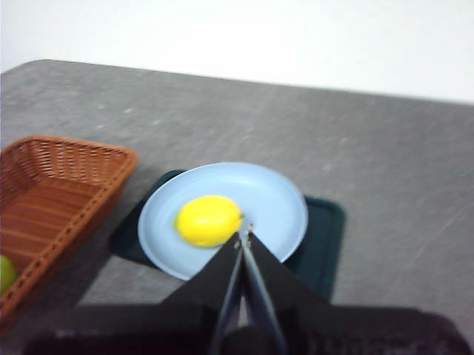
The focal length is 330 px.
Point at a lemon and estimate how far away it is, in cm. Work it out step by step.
Position in the image: (209, 218)
Edge pixels: (186, 240), (230, 199)
Apparent size = √((230 − 186)² + (240 − 199)²) = 60 px
Actual size ≈ 6.8 cm
Distance = focal length × actual size ÷ apparent size = 330 × 6.8 ÷ 60 = 37.4 cm
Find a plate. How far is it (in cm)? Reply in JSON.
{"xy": [270, 203], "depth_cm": 44.0}
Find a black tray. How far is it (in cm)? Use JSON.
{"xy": [313, 262], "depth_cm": 37.9}
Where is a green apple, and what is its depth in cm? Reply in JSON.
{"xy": [7, 270], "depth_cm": 32.7}
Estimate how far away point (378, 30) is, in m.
0.643
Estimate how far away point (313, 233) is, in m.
0.414
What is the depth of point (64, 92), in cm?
75.3
